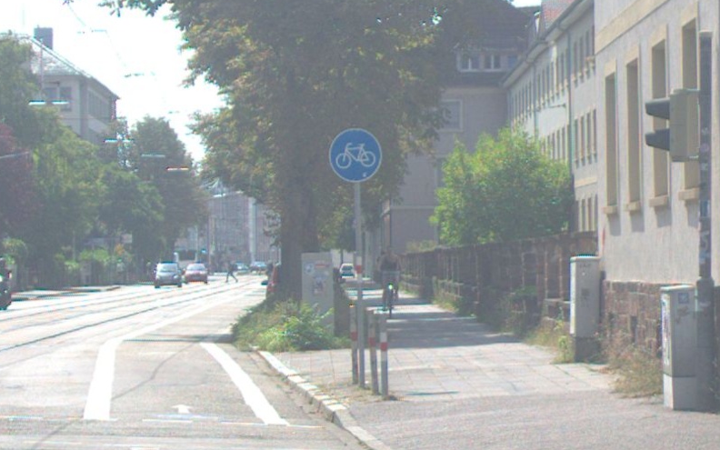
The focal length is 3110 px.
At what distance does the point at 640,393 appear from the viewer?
3065 centimetres

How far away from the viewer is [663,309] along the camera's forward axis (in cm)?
3418

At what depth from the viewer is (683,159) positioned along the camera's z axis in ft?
106

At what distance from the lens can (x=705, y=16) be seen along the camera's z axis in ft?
98.9

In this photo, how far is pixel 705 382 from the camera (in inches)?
1081

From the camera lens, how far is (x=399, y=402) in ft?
103
